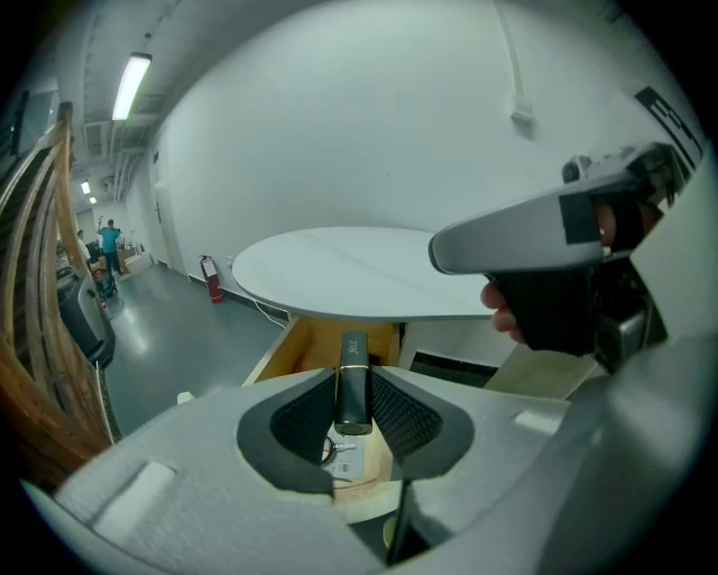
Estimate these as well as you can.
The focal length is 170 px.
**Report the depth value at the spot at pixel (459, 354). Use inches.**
33.2 in

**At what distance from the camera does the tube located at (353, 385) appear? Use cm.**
10.9 cm

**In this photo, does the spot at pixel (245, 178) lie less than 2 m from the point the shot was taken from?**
Yes

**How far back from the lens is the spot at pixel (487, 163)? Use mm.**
472 mm

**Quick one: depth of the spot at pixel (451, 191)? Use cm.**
57.1 cm

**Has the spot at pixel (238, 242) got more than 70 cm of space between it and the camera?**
Yes

